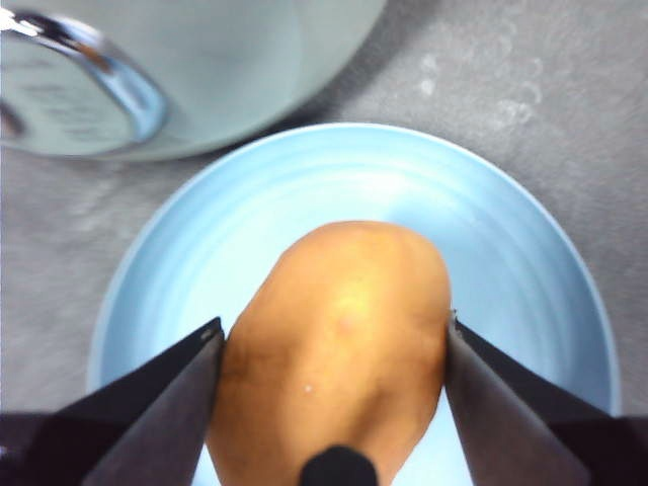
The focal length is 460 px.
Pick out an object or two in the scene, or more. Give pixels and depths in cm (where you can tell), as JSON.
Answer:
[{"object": "orange-brown potato", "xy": [339, 345], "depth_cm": 10.0}, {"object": "sage-green steamer", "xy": [224, 60]}, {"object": "light-blue plate", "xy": [203, 233], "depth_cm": 21.1}]

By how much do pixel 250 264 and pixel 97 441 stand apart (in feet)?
0.469

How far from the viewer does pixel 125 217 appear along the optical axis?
0.228m

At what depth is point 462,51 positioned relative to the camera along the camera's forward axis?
9.32 inches

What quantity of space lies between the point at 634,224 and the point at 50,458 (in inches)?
9.13

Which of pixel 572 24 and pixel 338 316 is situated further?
pixel 572 24

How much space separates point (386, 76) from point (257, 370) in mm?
181

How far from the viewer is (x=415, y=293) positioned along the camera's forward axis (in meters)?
0.115

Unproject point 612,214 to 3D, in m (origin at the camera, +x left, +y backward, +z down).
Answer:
(-0.128, -0.210, -0.013)

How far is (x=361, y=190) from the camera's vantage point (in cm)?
21.5

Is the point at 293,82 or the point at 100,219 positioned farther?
the point at 100,219

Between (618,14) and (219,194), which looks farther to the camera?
(618,14)

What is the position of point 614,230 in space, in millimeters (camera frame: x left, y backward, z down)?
(-128, -208, -5)

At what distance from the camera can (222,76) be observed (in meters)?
0.163

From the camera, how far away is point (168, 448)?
3.72 inches

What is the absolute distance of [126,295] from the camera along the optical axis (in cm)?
19.6

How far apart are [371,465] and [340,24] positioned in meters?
0.167

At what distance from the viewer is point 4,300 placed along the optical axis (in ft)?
0.725
